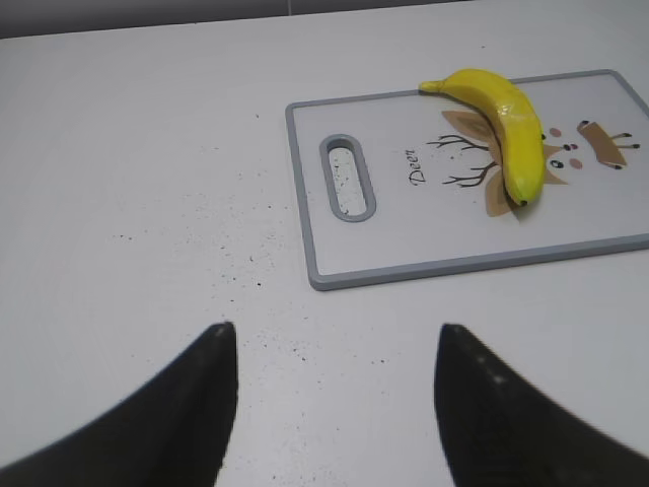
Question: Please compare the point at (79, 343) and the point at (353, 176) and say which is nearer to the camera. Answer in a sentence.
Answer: Looking at the point at (79, 343) and the point at (353, 176), the camera sits closer to the point at (79, 343).

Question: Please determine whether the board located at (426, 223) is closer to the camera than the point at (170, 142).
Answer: Yep.

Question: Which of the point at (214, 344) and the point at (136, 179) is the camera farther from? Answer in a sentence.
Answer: Comparing how far the point at (214, 344) and the point at (136, 179) are from the camera, the farther is the point at (136, 179).

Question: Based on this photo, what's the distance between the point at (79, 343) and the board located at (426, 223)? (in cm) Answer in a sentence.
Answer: The estimated distance from the board located at (426, 223) to the point at (79, 343) is 27.5 centimeters.

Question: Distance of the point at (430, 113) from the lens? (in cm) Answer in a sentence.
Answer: Looking through the camera, the point at (430, 113) is about 49.0 centimeters away.

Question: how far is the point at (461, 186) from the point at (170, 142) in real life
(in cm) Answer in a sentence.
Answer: The vector from the point at (170, 142) to the point at (461, 186) has a length of 27.5 centimeters.

